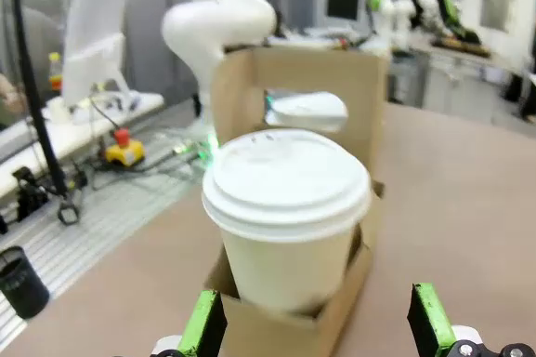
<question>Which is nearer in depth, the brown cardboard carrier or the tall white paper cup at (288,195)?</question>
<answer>The tall white paper cup.</answer>
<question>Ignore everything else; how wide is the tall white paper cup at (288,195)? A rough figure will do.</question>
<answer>About 8 centimeters.</answer>
